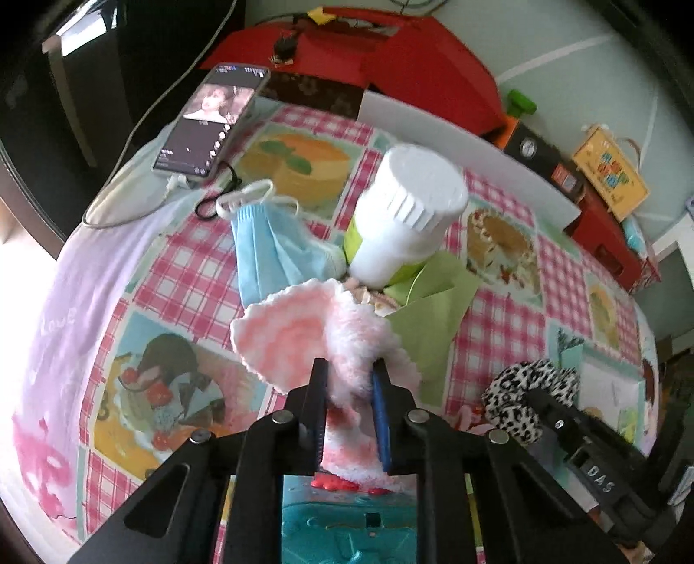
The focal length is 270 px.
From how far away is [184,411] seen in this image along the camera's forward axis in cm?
13.8

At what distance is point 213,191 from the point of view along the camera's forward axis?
0.208 metres

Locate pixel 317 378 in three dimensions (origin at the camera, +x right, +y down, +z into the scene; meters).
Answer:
(-0.011, 0.031, 0.099)

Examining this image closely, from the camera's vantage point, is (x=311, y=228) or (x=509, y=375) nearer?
(x=509, y=375)

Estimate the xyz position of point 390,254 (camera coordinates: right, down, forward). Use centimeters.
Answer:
(2.6, -2.5, 15.1)

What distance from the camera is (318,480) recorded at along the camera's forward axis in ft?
0.364

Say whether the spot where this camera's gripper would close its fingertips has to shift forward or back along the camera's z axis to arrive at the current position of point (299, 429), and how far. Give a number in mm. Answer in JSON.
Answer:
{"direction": "back", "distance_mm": 58}

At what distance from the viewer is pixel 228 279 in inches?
7.13

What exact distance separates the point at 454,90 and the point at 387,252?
11.73 inches

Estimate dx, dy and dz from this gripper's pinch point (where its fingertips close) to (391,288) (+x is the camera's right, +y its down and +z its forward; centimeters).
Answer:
(3.3, -4.2, 5.8)

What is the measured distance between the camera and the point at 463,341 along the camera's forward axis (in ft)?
0.668

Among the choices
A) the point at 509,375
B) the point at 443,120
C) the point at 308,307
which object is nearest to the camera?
the point at 308,307

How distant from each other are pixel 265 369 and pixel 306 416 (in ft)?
0.158

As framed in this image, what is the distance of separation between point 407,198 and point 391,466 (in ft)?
0.356

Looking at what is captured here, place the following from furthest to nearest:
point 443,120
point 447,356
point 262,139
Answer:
point 443,120 > point 262,139 > point 447,356

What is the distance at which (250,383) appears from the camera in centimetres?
16.0

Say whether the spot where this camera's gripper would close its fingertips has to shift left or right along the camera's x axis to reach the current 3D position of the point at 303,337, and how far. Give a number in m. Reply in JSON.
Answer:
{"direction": "left", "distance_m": 0.020}

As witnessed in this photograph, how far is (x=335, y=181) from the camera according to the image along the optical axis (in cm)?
23.9

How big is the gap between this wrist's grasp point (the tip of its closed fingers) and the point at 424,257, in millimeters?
80

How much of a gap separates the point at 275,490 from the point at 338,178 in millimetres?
251

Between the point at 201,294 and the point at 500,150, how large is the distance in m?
0.409

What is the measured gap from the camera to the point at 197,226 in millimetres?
191

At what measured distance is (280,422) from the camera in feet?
0.238

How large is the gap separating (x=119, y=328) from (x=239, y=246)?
113 millimetres

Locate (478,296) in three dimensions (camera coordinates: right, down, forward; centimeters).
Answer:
(12.2, -0.2, 22.4)

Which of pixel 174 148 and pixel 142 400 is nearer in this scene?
pixel 142 400

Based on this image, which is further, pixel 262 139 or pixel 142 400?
pixel 262 139
